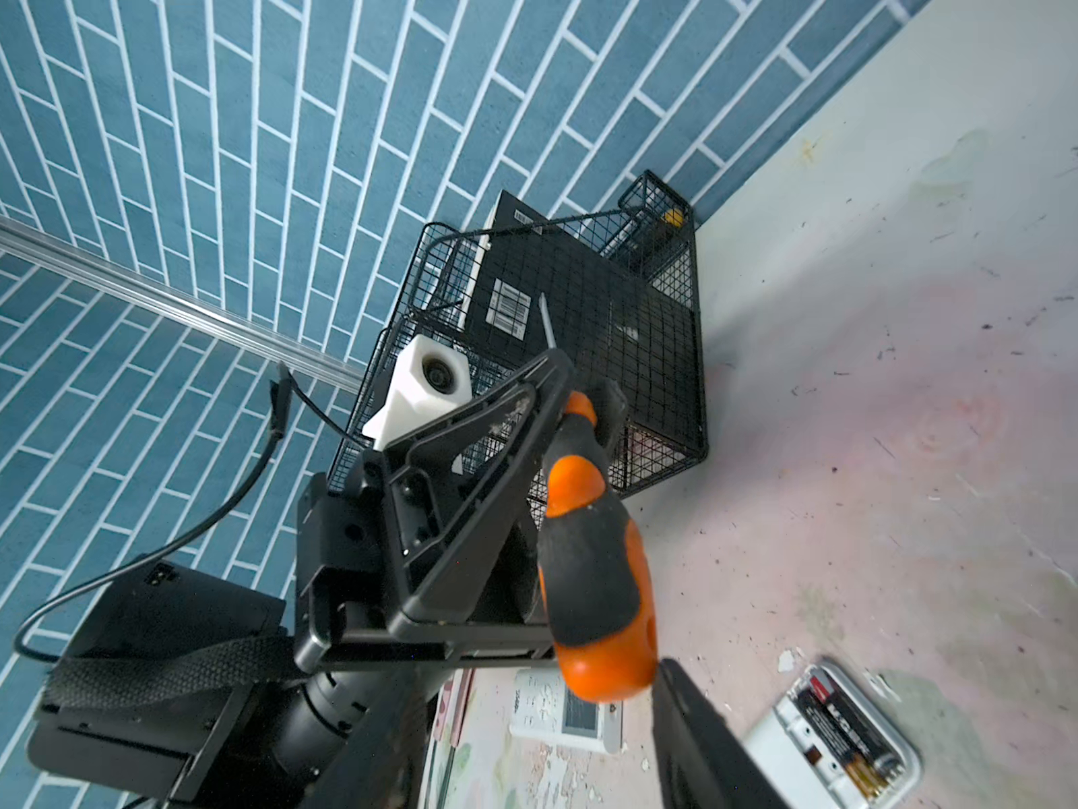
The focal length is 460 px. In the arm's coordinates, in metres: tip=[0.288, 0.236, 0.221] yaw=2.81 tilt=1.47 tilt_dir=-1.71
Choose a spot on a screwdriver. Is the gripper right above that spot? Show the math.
Screwdriver: at (594, 571)
Spot straight below the gripper: (575, 697)
Gap right in the picture ≈ 0.015 m
Gap up in the picture ≈ 0.019 m
Picture right, in the arm's axes = (cos(yaw), sin(yaw)) = (cos(2.81), sin(2.81)) = (-0.946, 0.326)
Picture up, in the arm's axes = (-sin(yaw), cos(yaw)) = (-0.326, -0.946)
Move = gap right · picture right + gap up · picture up = 0.015 · (-0.946, 0.326) + 0.019 · (-0.326, -0.946) = (-0.020, -0.013) m
New position = tip + move = (0.288, 0.236) + (-0.020, -0.013) = (0.268, 0.223) m
Length of the move = √((-0.020)² + (-0.013)²) = 0.024 m
Lined up (within 0.02 m)? 0.024 ≥ 0.02, so no
